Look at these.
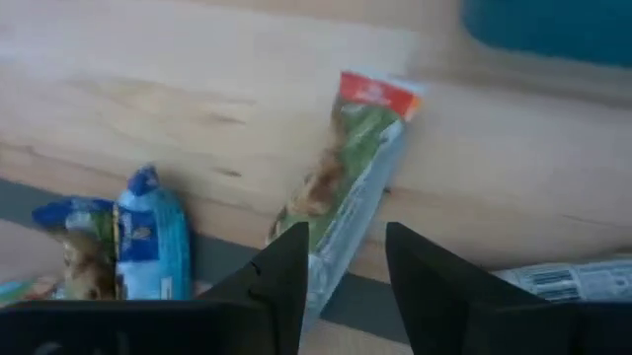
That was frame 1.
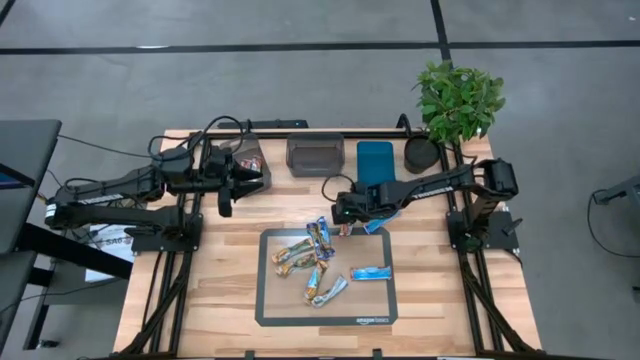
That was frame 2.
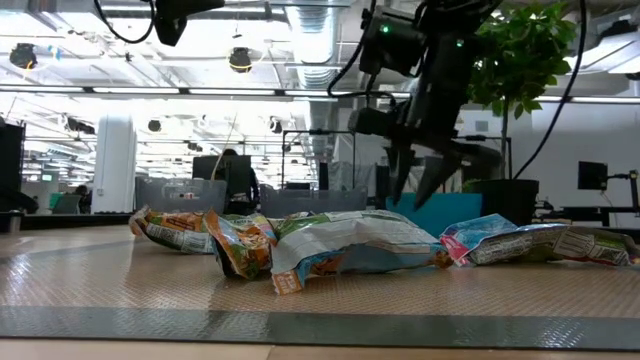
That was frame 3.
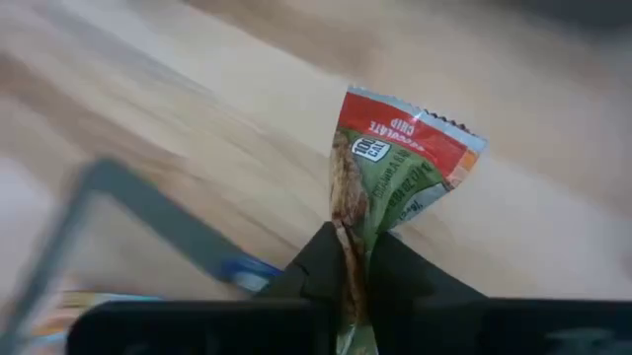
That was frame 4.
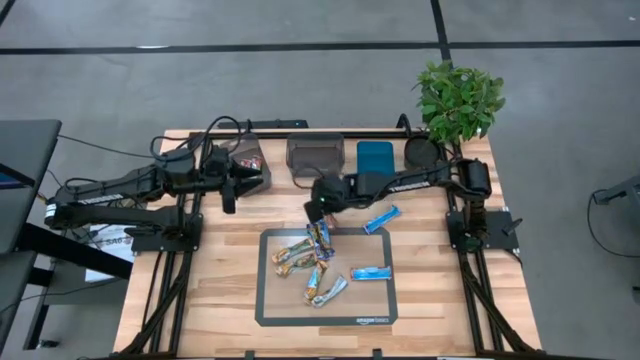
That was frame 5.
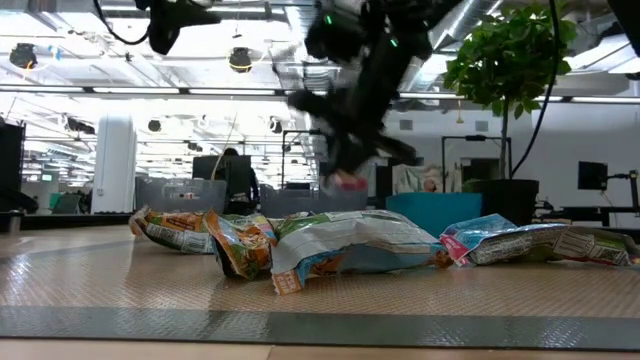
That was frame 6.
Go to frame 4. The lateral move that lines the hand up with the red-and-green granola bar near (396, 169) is 1.2 centimeters to the right.
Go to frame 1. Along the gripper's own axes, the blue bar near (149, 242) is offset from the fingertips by 9.2 centimeters to the left, 2.7 centimeters down and 3.9 centimeters forward.
